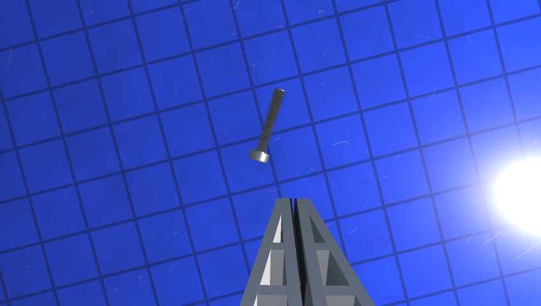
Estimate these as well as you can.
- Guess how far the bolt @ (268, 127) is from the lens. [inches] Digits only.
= 15.0
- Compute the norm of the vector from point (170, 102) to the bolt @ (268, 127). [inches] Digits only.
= 3.9
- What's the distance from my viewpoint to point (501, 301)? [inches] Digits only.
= 15.6
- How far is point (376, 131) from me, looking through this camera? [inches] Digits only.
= 15.5
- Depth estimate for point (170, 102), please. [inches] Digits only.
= 15.5
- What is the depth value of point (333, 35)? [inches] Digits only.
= 15.4
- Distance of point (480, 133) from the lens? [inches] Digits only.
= 15.4
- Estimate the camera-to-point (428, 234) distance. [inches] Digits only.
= 15.6
